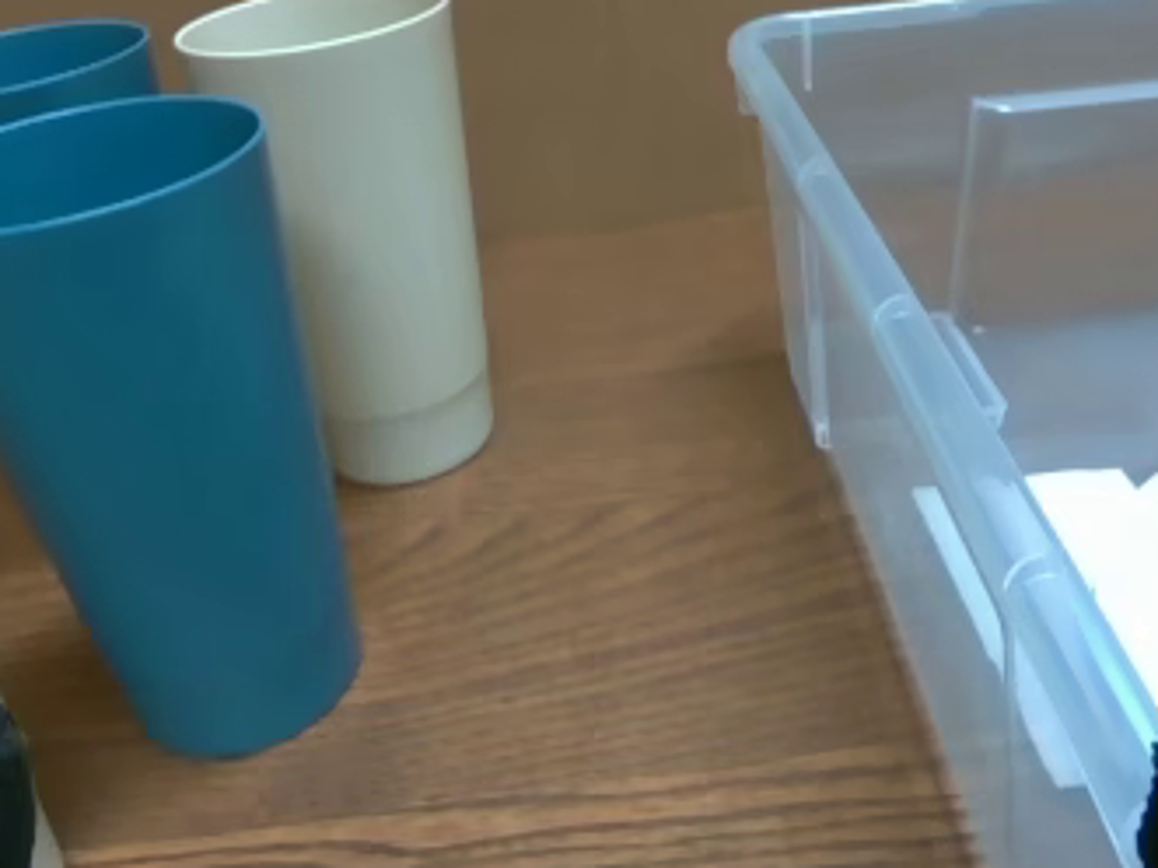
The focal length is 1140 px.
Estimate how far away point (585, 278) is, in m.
0.568
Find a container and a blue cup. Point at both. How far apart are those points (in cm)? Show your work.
Container: at (1142, 243), depth ≈ 46.4 cm
Blue cup: at (78, 232), depth ≈ 23.1 cm
Offset across the image ≈ 32.9 cm
Depth offset = 46.4 - 23.1 = 23.3 cm
Distance = sqrt(offset across the image^2 + depth offset^2) = sqrt(32.9^2 + 23.3^2) = 40.3 cm
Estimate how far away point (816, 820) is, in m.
0.283
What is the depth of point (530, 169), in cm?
60.8
